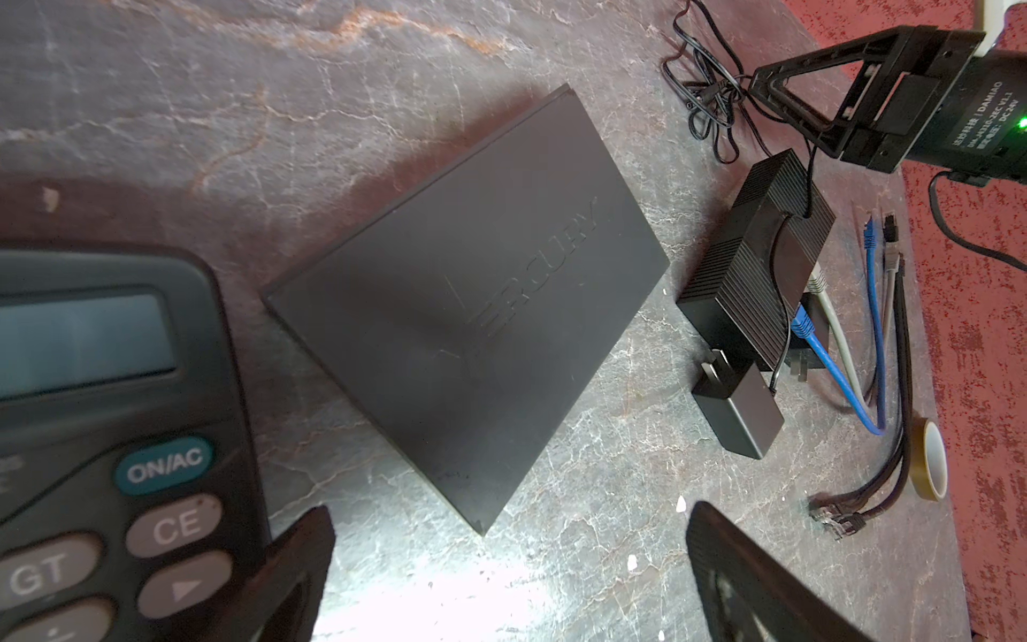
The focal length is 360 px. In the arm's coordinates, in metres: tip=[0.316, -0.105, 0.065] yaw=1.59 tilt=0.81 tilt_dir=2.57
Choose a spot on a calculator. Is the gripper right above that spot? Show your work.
Calculator: pixel (112, 444)
Going straight down, the gripper lands at: (456, 496)
Gap right in the image ≈ -0.086 m
Gap up in the image ≈ 0.023 m
Image right, in the arm's axes = (cos(yaw), sin(yaw)) = (cos(1.59), sin(1.59)) = (-0.019, 1.000)
Image up, in the arm's axes = (-sin(yaw), cos(yaw)) = (-1.000, -0.019)
Move = gap right × image right + gap up × image up = -0.086 × (-0.019, 1.000) + 0.023 × (-1.000, -0.019) = (-0.021, -0.086) m
New position = tip + move = (0.316, -0.105) + (-0.021, -0.086) = (0.295, -0.191) m
Length of the move = √((-0.021)² + (-0.086)²) = 0.089 m
Lined up (within 0.02 m)? 0.089 ≥ 0.02, so no
